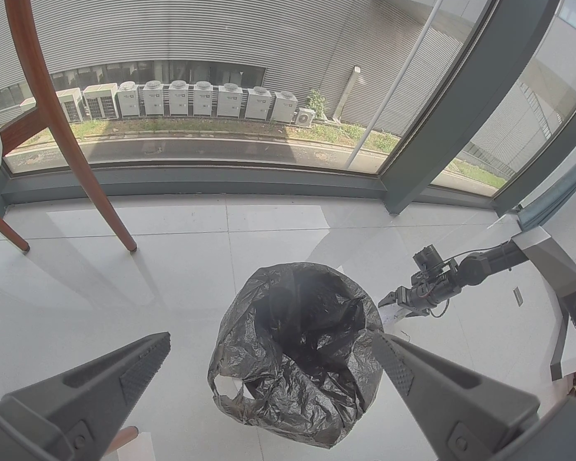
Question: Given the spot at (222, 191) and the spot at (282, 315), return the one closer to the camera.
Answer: spot at (282, 315)

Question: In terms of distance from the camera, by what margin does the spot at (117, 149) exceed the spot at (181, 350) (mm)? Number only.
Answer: 90

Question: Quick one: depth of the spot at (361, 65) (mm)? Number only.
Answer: 477

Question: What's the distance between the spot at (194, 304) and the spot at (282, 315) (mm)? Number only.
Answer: 258

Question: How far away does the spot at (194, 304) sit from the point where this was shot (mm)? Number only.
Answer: 444

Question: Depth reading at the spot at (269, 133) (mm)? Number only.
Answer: 587

